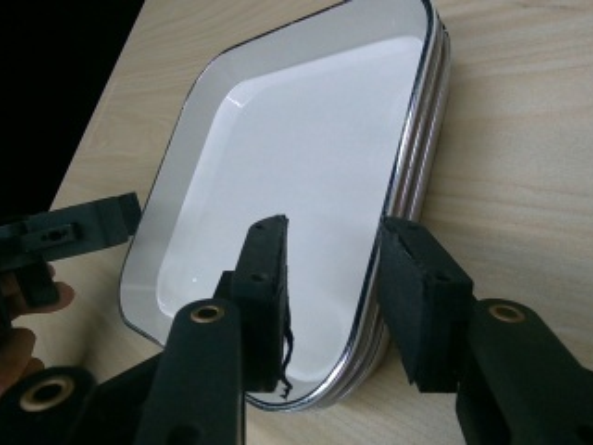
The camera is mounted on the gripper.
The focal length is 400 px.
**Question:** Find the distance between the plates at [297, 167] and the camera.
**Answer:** 18.5 cm

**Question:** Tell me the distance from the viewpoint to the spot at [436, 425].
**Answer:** 11.6 cm

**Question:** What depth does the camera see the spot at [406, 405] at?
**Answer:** 12.3 cm

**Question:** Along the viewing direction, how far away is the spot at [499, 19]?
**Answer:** 14.8 cm

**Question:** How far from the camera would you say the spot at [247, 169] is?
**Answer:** 20.8 cm

